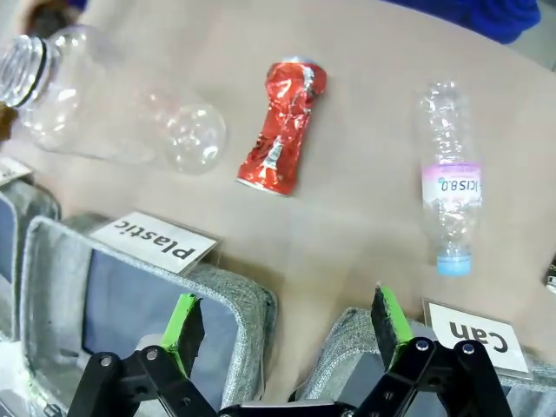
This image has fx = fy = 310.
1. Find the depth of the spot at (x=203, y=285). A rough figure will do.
~24 cm
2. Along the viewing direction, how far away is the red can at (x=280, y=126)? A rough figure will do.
~27 cm
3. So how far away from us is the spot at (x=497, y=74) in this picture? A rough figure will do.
~26 cm
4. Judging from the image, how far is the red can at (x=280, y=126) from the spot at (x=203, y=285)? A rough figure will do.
~15 cm
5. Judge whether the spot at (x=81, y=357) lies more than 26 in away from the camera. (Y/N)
N
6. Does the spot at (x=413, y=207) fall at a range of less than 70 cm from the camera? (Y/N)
Y
